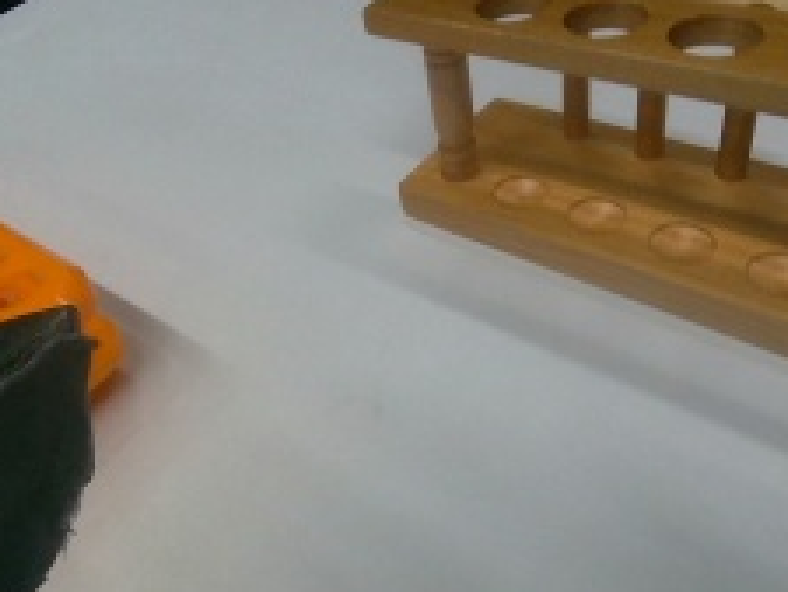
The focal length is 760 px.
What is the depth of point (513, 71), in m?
0.362
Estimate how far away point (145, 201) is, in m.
0.345
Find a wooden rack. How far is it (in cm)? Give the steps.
Position in the image: (765, 250)
Edge pixels: (729, 329), (766, 9)
Size in the image = sqrt((766 - 729)**2 + (329 - 9)**2) = 322 px
Physical size ~ 8.9 cm
Depth = focal length * physical size / size in the image = 760 * 8.9 / 322 = 21.0 cm
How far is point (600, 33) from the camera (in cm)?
22.0
